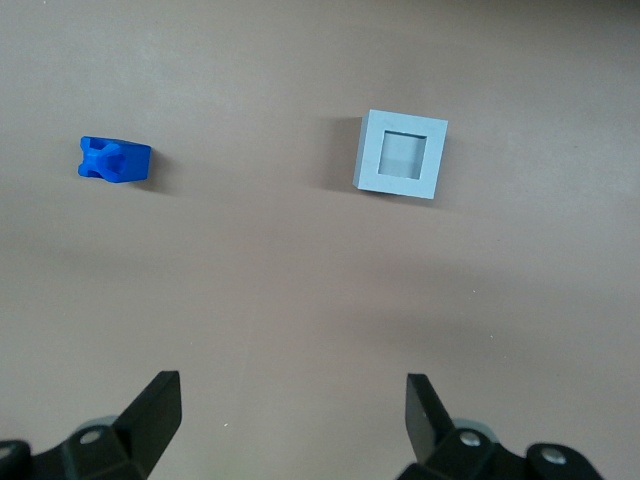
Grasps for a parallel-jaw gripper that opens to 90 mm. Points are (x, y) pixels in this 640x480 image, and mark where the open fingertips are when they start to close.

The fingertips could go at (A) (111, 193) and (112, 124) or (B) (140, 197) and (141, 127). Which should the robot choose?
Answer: A

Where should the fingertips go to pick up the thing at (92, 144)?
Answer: [[108, 187], [113, 130]]

